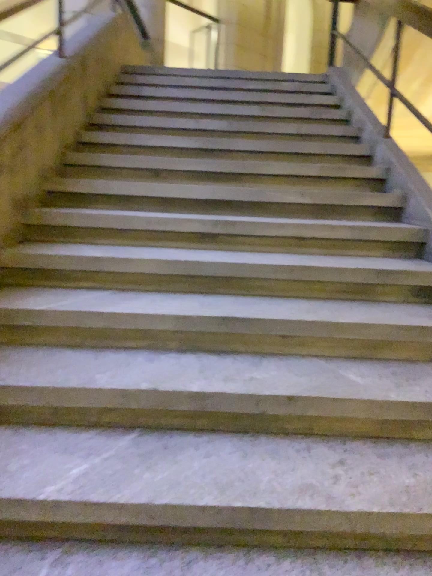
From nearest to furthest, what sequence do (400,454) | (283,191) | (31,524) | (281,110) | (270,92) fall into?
(31,524) → (400,454) → (283,191) → (281,110) → (270,92)

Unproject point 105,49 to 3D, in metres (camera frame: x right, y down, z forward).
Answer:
(-0.89, -1.90, 3.95)

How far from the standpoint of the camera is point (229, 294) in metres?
2.02

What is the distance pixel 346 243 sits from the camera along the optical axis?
2404 mm

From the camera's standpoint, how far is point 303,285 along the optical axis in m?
2.11

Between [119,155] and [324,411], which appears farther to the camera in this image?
[119,155]

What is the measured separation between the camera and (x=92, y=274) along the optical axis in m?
2.13

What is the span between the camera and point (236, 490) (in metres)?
1.26

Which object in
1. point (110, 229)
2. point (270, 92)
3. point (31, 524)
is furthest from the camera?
point (270, 92)

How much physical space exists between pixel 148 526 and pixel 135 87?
12.7ft

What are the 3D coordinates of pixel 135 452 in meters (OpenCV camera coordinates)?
(-0.23, 0.49, 1.39)

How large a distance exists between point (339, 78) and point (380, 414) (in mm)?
3680

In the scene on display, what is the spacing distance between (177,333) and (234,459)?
0.54 m

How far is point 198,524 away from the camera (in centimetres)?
121

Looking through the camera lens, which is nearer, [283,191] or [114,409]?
[114,409]

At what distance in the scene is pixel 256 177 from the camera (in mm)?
2871

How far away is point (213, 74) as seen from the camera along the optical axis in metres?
4.62

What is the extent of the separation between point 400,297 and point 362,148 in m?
1.40

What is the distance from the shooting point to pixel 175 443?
57.3 inches

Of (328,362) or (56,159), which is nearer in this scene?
(328,362)

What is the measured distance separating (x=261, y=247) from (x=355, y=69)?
2920 mm

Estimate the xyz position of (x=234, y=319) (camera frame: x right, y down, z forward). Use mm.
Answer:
(70, 139, 1777)

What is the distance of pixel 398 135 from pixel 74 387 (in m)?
4.18
